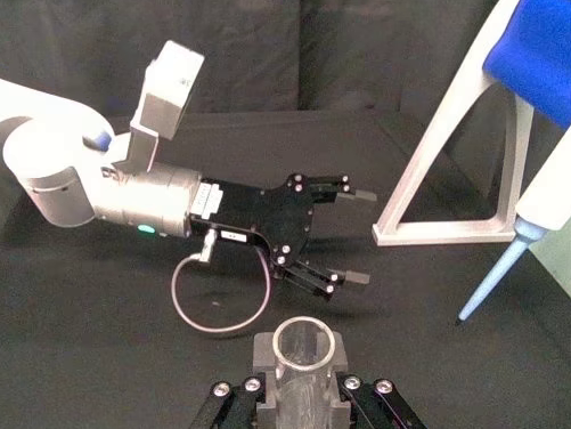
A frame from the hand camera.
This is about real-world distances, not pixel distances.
**I'd like to know the distance between point (210, 255) and point (356, 418). Roughly is fine.**
about 23 cm

**Is point (133, 351) nearer the camera than point (356, 418), or is it the reverse?**
point (356, 418)

**Tell me how far it is between point (19, 110) and point (445, 185). Roughly is fine.**
about 51 cm

